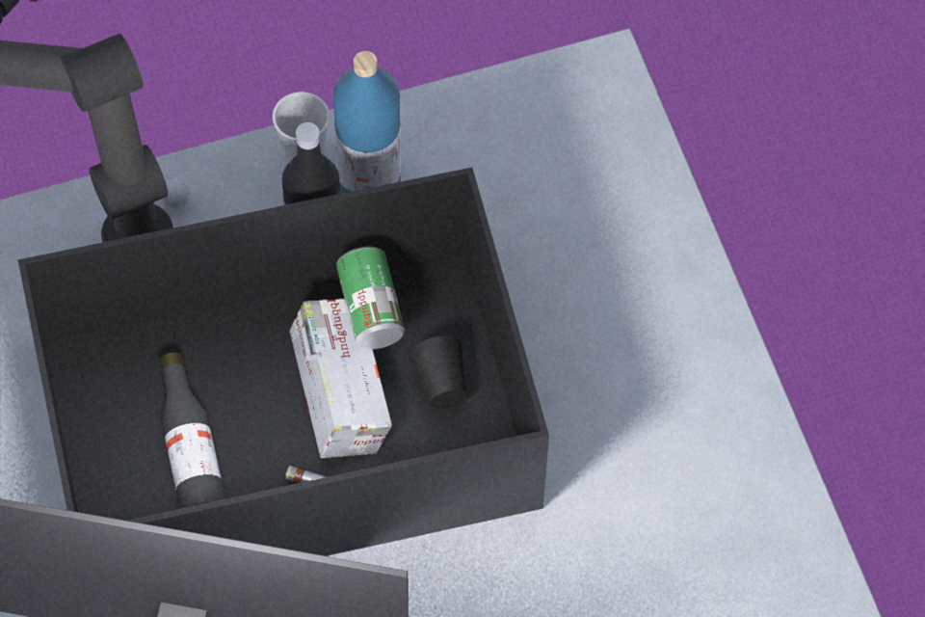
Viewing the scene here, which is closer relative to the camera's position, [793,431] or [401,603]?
[401,603]

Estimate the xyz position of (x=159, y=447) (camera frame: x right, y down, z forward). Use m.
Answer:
(-0.400, 0.184, 3.862)

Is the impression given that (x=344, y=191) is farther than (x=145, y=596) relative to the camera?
Yes

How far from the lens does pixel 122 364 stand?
3.92 m

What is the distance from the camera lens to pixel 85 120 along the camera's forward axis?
511.6cm

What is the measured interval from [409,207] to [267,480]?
404mm

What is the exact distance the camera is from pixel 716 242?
13.199 feet

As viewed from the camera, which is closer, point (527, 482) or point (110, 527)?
point (110, 527)

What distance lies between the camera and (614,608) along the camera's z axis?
376.3cm

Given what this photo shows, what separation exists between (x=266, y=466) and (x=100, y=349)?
0.937 feet

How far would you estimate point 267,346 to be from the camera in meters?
3.94

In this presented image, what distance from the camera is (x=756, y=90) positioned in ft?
16.93

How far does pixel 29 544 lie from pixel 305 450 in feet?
1.87

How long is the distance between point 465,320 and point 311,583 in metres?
0.72

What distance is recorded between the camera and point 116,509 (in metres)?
3.82

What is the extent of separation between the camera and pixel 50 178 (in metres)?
5.06

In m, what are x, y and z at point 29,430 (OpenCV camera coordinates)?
(-0.574, 0.161, 3.875)
